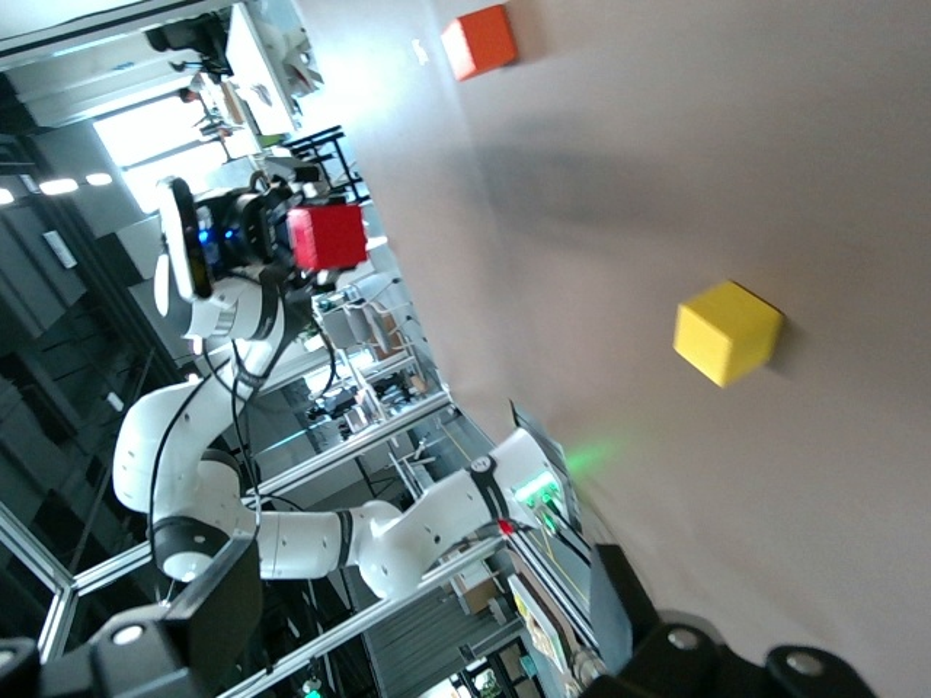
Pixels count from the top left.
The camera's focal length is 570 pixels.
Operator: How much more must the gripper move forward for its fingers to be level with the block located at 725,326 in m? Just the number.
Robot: 0.226
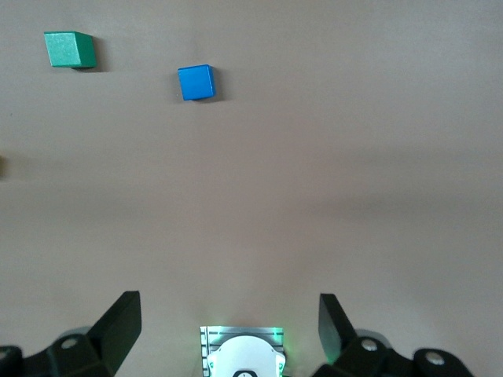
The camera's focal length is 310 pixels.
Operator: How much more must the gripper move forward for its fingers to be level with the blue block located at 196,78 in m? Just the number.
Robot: 0.342
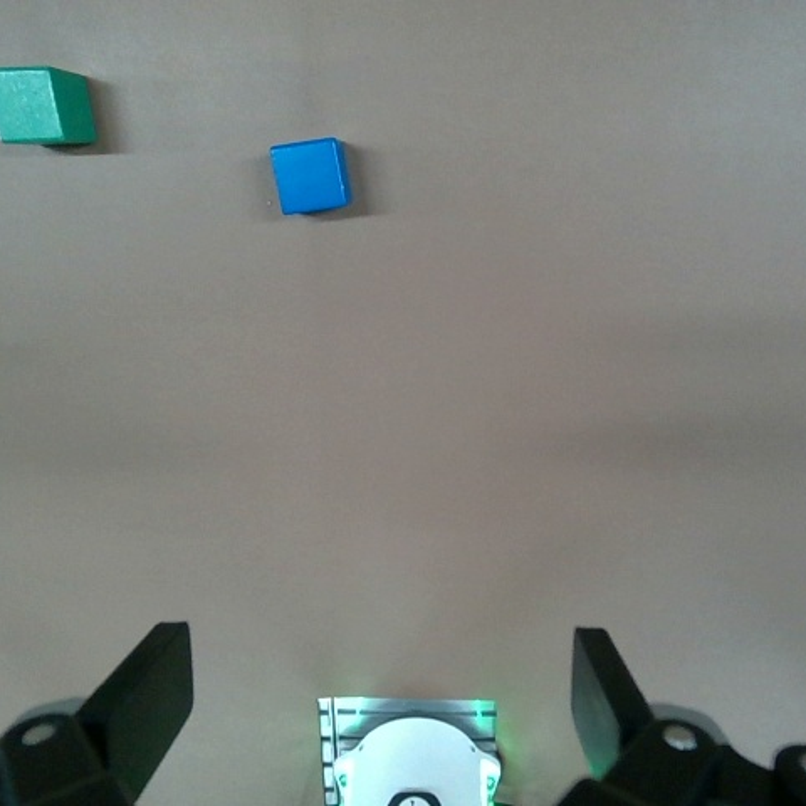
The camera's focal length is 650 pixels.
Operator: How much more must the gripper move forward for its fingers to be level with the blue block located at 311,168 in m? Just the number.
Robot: 0.342
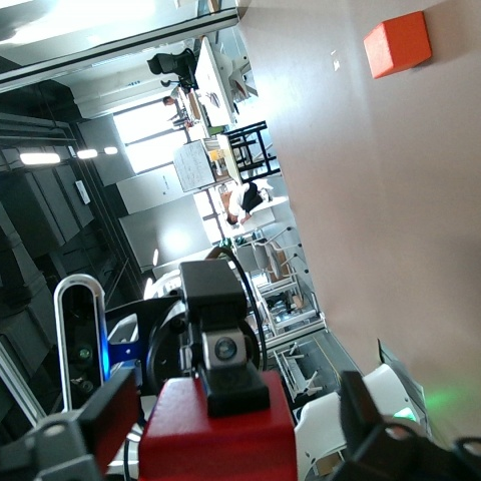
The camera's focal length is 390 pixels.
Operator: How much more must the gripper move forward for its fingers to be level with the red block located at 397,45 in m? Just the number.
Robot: 0.271
